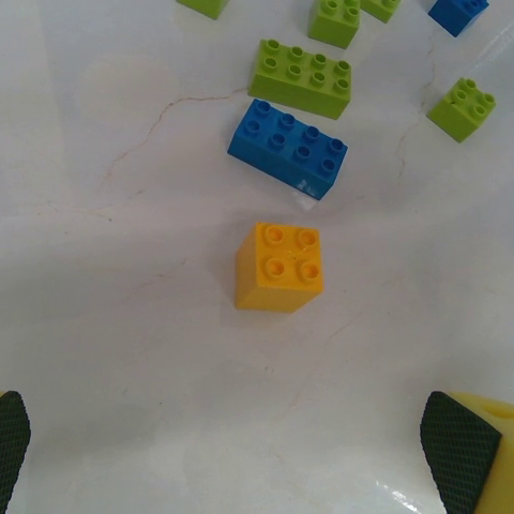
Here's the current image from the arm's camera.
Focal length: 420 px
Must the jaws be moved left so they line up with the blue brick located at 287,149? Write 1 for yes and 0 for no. 0
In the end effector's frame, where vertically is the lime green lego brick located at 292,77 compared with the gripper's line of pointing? Target offset 5.9 cm up.
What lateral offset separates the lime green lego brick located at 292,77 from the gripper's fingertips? 4.3 cm to the right, roughly.
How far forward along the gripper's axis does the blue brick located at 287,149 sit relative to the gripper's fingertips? I'd say 17.4 cm.
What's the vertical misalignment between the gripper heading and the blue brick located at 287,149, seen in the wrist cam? 2.3 cm up.
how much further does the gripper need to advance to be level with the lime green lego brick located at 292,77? Around 21.4 cm to go.
